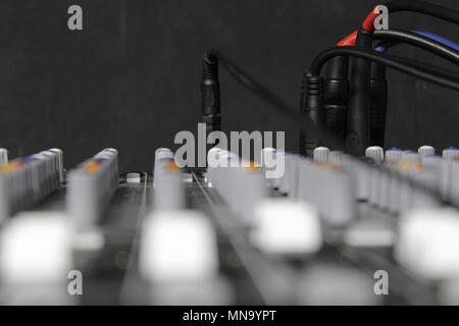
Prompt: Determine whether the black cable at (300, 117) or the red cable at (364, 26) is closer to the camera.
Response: The black cable is nearer.

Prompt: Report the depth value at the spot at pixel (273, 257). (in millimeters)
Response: 371 millimetres, roughly.

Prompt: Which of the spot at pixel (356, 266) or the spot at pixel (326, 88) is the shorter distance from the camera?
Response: The closer one is the spot at pixel (356, 266).

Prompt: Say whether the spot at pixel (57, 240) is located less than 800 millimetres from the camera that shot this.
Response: Yes.

